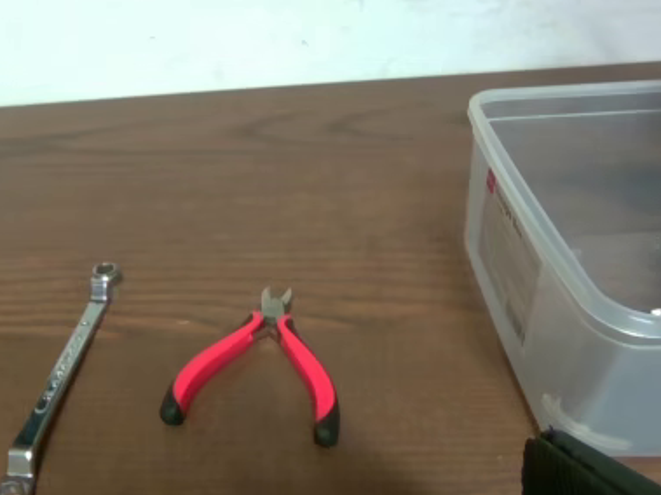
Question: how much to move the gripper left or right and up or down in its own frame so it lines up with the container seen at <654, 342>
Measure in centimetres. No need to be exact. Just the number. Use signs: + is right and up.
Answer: [14, -4]

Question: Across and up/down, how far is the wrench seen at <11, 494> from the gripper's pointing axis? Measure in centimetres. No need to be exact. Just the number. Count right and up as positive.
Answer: [-11, -14]

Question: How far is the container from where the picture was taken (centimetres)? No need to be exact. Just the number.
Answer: 19

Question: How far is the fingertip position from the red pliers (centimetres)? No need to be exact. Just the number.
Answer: 23

